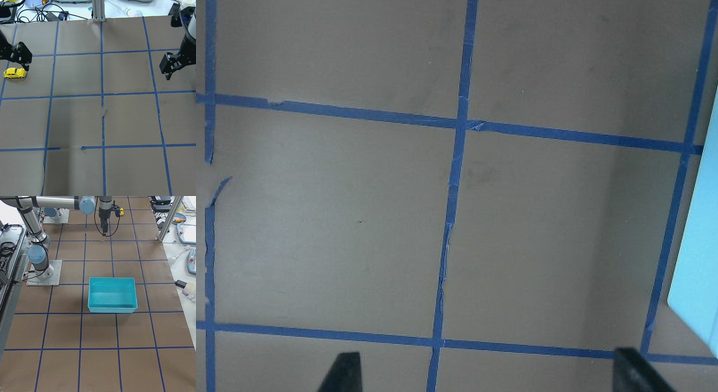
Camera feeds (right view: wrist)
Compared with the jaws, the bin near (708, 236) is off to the right.
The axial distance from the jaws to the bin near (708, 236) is 242mm.
